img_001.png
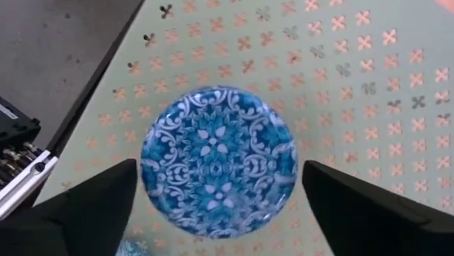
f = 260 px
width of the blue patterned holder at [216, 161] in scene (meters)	0.057
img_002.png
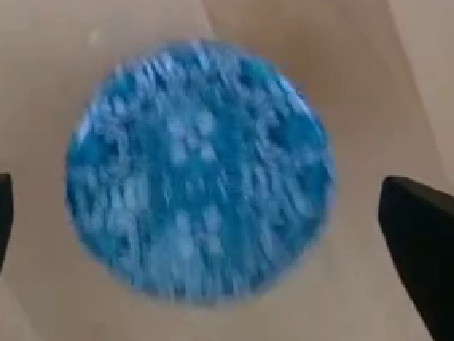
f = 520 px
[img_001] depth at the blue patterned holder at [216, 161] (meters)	0.095
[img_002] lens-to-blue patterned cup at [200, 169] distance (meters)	0.115
